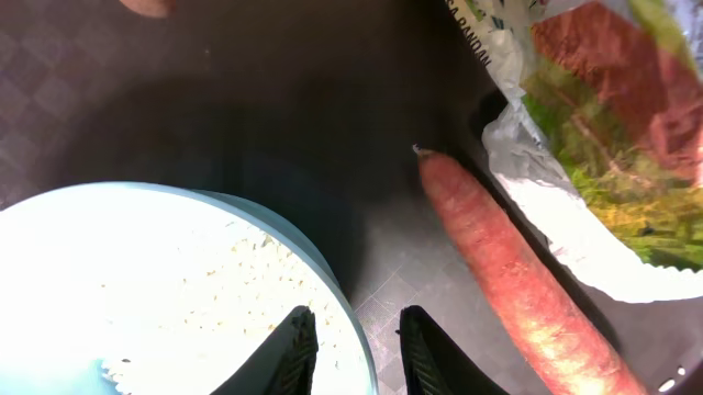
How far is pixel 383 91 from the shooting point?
0.12m

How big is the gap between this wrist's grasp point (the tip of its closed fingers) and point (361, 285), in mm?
41

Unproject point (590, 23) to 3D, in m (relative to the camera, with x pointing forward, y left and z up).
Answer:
(0.067, -0.045, 0.033)

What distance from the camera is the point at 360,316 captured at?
139 millimetres

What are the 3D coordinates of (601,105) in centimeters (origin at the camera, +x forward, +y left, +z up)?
(7.1, -4.9, 1.8)

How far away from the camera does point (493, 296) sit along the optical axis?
0.389 feet

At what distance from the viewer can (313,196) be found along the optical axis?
12.8cm

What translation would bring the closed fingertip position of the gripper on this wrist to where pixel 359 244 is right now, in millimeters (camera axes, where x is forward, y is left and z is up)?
(37, -3, 17)

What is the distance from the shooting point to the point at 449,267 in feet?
0.44

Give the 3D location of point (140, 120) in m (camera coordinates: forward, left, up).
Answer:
(0.123, 0.074, 0.027)

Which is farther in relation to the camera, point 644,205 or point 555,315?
point 555,315

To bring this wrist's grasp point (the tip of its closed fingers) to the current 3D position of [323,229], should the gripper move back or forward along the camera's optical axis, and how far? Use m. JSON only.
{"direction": "forward", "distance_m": 0.036}

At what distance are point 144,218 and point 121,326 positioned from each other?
43mm

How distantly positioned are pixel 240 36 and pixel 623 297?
6.10 inches

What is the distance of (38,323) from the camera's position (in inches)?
4.58

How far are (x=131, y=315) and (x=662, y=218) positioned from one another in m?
0.15

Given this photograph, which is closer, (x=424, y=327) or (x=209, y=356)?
(x=424, y=327)

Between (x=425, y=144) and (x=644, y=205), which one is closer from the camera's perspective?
(x=644, y=205)

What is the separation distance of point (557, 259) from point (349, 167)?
83 mm

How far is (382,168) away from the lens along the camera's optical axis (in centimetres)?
12.7

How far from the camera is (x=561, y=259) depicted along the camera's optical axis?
12.7 centimetres

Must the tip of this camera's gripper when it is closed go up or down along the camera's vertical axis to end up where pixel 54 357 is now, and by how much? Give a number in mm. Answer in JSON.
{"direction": "down", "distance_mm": 20}

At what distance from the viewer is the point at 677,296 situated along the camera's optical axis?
10.9 centimetres

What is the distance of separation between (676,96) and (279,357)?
79 mm
